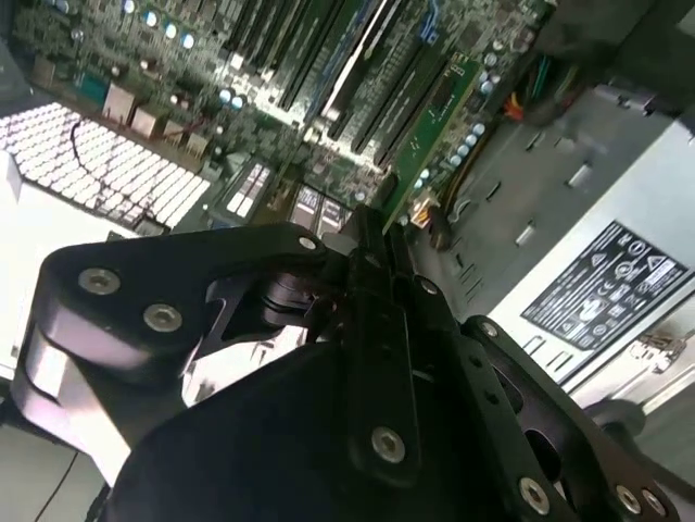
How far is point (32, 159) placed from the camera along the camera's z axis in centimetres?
22.6

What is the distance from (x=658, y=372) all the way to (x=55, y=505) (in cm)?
193.6

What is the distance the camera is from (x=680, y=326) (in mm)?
416

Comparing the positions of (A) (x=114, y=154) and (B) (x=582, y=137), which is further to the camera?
(A) (x=114, y=154)

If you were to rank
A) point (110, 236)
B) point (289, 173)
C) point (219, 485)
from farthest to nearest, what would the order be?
point (289, 173) > point (110, 236) > point (219, 485)

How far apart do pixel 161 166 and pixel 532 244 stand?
237 mm

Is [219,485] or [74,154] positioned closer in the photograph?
[219,485]

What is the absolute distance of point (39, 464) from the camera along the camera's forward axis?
4.985ft

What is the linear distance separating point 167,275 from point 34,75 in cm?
29.9

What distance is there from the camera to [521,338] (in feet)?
0.75

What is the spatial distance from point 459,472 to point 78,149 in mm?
274

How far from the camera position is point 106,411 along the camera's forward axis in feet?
0.21

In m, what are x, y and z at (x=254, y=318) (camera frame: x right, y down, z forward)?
(-0.022, 0.015, 0.106)

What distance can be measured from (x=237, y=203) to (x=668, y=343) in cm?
42.8

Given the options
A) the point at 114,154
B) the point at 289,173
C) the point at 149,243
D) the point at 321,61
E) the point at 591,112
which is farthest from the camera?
the point at 289,173

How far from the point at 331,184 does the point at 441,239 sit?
0.336 feet

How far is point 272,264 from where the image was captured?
10.0 centimetres

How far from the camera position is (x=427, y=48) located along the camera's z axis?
0.29 meters

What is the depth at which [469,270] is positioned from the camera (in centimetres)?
25.9

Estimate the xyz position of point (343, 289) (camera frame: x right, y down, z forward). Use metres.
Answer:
(-0.001, 0.008, 0.117)

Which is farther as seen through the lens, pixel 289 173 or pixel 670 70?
pixel 289 173

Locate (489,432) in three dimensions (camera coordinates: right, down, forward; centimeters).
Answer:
(2.5, 3.0, 7.3)

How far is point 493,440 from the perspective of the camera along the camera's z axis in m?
0.07
